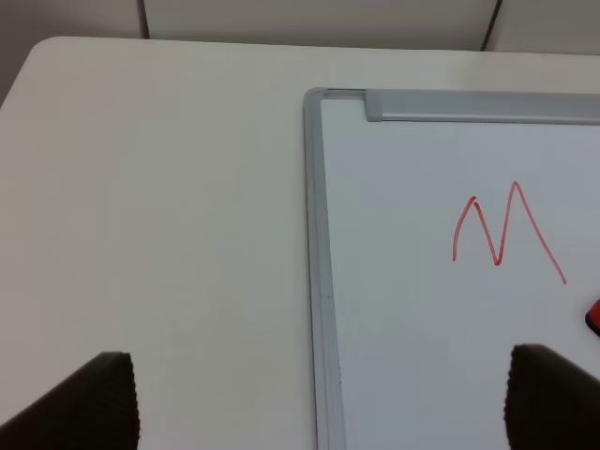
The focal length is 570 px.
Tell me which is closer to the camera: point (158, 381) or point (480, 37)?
point (158, 381)

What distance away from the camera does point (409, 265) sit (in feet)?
1.438

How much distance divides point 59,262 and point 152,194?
0.091 m

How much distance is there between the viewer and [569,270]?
1.454 ft

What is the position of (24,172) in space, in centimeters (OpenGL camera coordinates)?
(-22.9, 4.1, -48.2)

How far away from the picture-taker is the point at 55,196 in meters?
0.466

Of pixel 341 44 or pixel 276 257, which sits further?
pixel 341 44

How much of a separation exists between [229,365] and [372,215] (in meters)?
0.173

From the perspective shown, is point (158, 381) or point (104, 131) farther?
point (104, 131)

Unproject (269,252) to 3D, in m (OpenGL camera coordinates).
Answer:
(-0.023, -0.024, -0.441)

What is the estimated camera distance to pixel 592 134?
55.0 centimetres

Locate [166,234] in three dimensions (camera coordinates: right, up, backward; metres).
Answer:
(-0.104, -0.010, -0.447)

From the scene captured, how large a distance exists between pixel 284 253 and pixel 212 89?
0.706 ft

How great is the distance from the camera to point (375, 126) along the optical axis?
54.4 cm

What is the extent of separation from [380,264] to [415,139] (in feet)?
0.504

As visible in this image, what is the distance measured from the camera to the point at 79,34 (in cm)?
62.0

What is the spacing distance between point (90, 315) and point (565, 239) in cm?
36.9

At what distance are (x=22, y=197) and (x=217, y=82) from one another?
21.6 centimetres

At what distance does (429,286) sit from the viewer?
1.402ft

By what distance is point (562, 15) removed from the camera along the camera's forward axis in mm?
610

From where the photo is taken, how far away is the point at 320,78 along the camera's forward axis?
590 mm
